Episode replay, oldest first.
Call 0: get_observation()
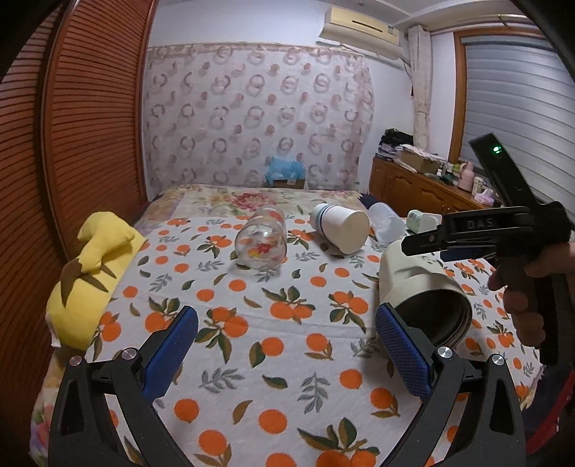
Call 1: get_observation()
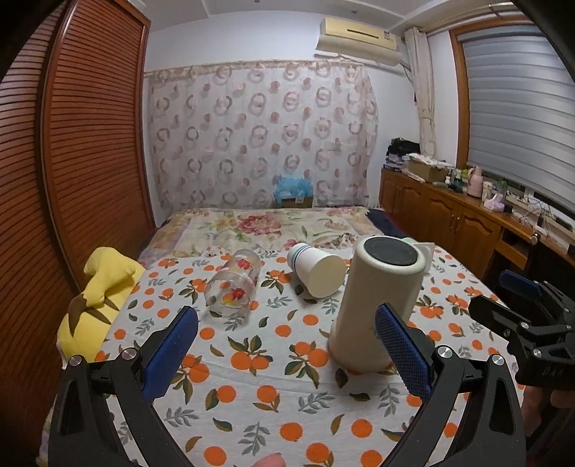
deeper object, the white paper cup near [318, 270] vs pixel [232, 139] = pixel [232, 139]
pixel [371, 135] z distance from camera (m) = 1.973
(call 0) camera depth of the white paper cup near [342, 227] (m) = 0.307
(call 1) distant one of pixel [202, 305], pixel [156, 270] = pixel [156, 270]
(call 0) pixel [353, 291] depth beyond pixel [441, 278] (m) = 0.109
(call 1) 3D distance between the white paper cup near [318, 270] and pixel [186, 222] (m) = 1.128
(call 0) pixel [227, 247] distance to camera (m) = 0.329
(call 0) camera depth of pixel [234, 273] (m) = 0.276
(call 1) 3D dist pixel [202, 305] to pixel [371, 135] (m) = 2.288
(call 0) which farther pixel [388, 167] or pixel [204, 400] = pixel [388, 167]
